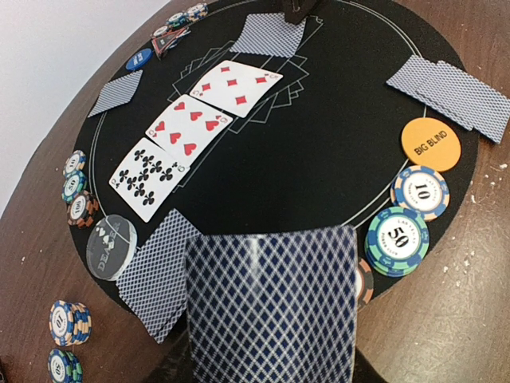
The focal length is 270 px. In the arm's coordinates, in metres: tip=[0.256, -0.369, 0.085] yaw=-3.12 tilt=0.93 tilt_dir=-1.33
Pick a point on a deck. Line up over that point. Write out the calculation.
Deck: pixel (271, 312)
Where the gripper would land: (264, 338)
Error right in the image ≈ 0.013 m
Error up in the image ≈ 0.008 m
Image right, in the arm's axes = (cos(yaw), sin(yaw)) = (cos(-3.12), sin(-3.12)) = (-1.000, -0.022)
Image up, in the arm's axes = (-sin(yaw), cos(yaw)) = (0.022, -1.000)
Move = error right × image right + error up × image up = 0.013 × (-1.000, -0.022) + 0.008 × (0.022, -1.000) = (-0.013, -0.008) m
New position = tip + move = (0.256, -0.369) + (-0.013, -0.008) = (0.243, -0.377) m
Distance to move = √((-0.013)² + (-0.008)²) = 0.015 m
Lined up already (within 0.02 m)? 0.015 < 0.02, so yes
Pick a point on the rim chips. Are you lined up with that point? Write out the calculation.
Rim chips: pixel (396, 238)
Where the gripper would land: (264, 338)
Error right in the image ≈ 0.066 m
Error up in the image ≈ 0.052 m
Image right, in the arm's axes = (cos(yaw), sin(yaw)) = (cos(-3.12), sin(-3.12)) = (-1.000, -0.022)
Image up, in the arm's axes = (-sin(yaw), cos(yaw)) = (0.022, -1.000)
Move = error right × image right + error up × image up = 0.066 × (-1.000, -0.022) + 0.052 × (0.022, -1.000) = (-0.065, -0.053) m
New position = tip + move = (0.256, -0.369) + (-0.065, -0.053) = (0.191, -0.422) m
Distance to move = √((-0.065)² + (-0.053)²) = 0.084 m
Lined up (within 0.02 m)? 0.084 ≥ 0.02, so no
